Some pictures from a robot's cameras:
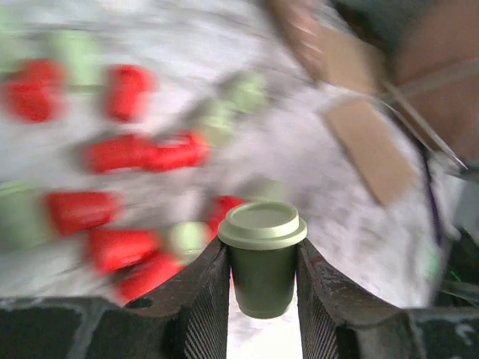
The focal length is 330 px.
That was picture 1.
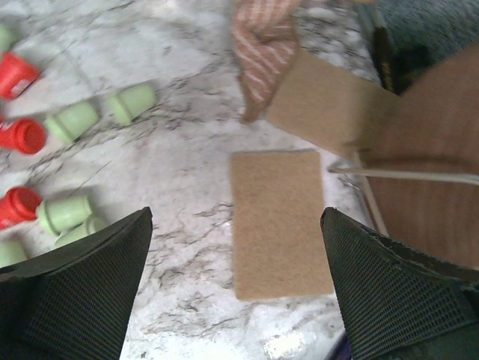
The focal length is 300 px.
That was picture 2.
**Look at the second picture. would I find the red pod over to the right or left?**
Left.

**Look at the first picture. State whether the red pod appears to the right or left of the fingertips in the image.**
Left.

